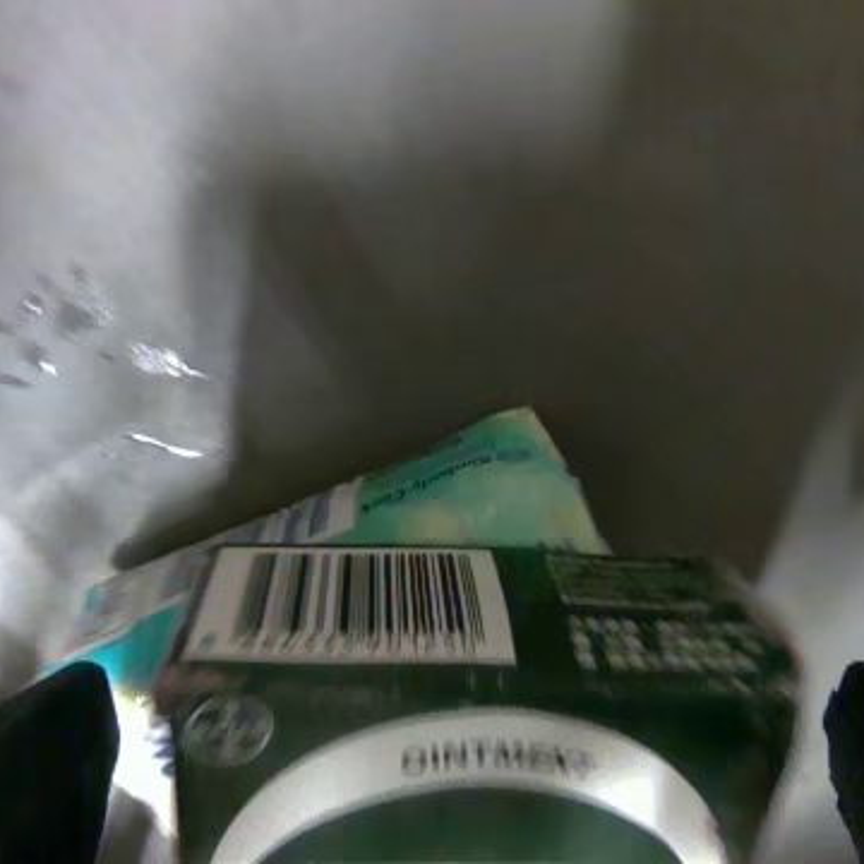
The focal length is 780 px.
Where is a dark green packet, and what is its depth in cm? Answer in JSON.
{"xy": [440, 704], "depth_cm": 7.3}
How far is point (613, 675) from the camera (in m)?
0.08
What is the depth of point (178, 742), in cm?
7.2
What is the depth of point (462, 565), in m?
0.09
